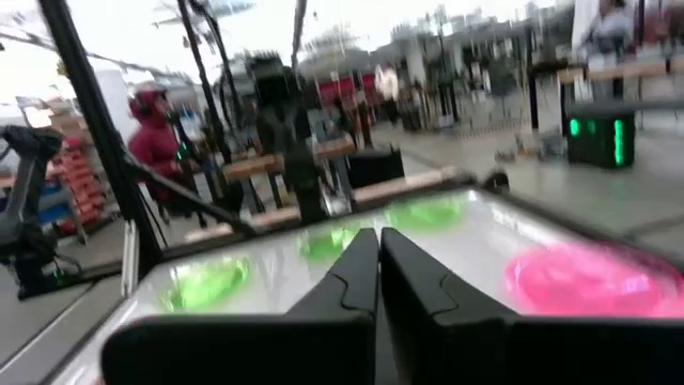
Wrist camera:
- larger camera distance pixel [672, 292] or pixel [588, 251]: pixel [588, 251]
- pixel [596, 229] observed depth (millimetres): 469
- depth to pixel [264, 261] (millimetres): 627
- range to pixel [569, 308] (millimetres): 349
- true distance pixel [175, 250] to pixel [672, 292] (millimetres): 809
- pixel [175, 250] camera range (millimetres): 759
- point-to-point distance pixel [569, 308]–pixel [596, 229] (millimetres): 181
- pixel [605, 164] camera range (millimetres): 3020
